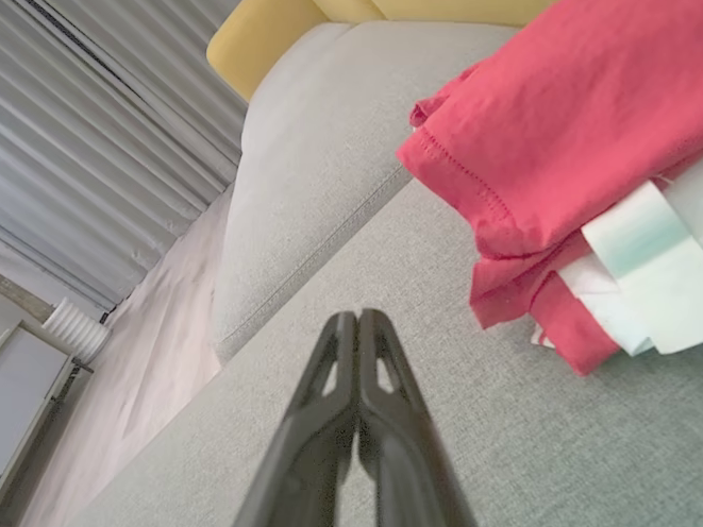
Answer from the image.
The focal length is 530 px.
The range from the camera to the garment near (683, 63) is 17.1 centimeters.
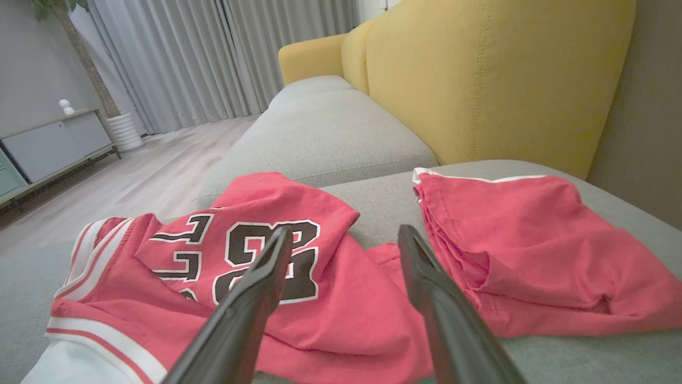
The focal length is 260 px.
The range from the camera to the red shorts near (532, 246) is 17.7 centimeters.
